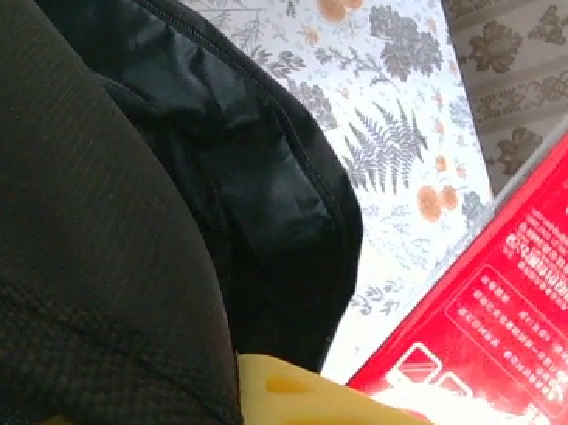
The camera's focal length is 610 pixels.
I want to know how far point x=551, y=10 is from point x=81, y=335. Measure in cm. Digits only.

79.3

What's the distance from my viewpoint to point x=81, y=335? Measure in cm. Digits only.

6.4

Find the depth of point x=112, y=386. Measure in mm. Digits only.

61

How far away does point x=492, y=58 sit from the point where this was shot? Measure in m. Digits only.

0.796

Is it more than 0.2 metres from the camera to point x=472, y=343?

Yes

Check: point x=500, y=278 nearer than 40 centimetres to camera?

Yes

